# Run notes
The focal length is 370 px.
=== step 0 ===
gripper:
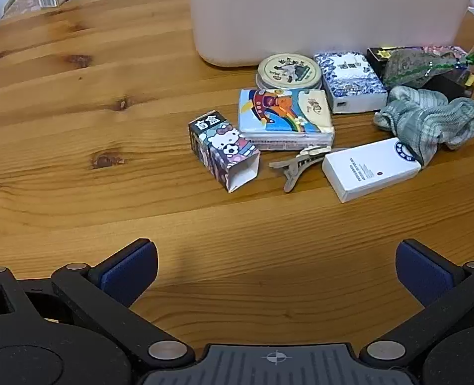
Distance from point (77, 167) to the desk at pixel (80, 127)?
46 millimetres
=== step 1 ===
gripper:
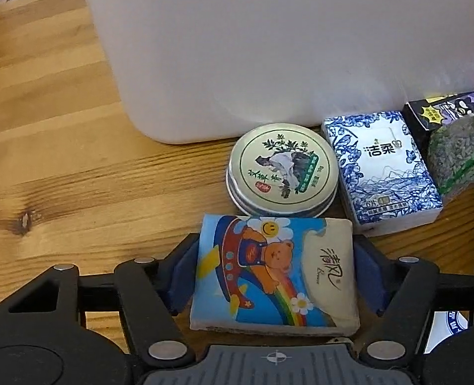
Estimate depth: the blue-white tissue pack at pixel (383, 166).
167 millimetres
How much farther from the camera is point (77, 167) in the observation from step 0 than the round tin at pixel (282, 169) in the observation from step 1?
87 millimetres
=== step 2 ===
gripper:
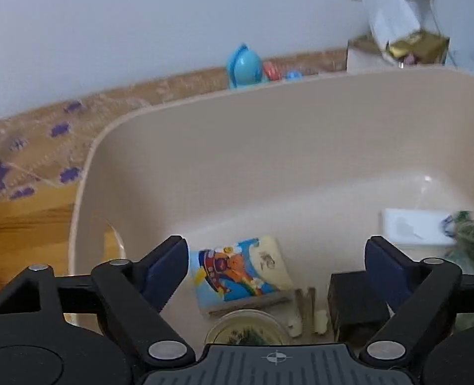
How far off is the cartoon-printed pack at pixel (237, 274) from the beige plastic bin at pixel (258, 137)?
99 millimetres
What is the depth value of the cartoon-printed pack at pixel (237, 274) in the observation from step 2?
251 millimetres
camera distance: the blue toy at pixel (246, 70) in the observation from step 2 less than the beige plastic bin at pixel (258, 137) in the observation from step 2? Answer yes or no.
No
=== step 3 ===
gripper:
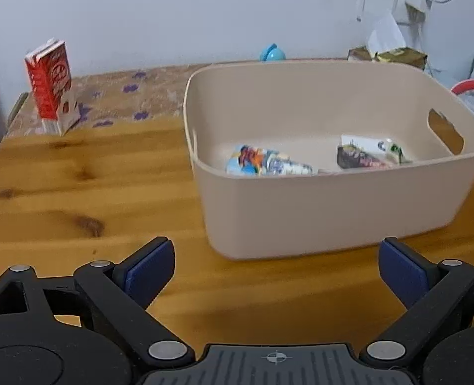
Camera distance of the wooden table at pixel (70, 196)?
417 millimetres
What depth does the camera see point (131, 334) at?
71 millimetres
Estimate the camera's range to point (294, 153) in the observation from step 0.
255 millimetres
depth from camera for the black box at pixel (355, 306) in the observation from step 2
212 millimetres
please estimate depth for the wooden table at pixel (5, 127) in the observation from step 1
218 millimetres
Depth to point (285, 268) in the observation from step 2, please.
252 millimetres
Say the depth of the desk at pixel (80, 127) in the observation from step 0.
284 millimetres
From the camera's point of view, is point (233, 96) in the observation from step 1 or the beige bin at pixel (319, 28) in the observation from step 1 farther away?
Point (233, 96) in the observation from step 1
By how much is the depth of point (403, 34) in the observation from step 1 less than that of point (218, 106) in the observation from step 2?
102 millimetres
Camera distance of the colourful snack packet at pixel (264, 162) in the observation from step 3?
420 millimetres
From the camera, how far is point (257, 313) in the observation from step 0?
187 millimetres
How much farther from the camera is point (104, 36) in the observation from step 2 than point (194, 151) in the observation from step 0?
210 millimetres
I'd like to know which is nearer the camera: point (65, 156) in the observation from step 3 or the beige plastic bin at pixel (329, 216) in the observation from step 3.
The beige plastic bin at pixel (329, 216) in the observation from step 3
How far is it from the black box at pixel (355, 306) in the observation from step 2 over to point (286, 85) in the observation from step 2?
153 millimetres
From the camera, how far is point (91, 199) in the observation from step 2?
191 millimetres
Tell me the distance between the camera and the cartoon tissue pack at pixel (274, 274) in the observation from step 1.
132 millimetres
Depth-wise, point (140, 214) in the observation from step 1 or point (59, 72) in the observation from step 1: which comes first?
Point (140, 214) in the observation from step 1
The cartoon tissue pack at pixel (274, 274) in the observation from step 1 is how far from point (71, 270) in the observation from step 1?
71 millimetres
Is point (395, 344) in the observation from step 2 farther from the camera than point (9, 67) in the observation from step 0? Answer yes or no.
No
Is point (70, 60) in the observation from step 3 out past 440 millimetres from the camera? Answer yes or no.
Yes
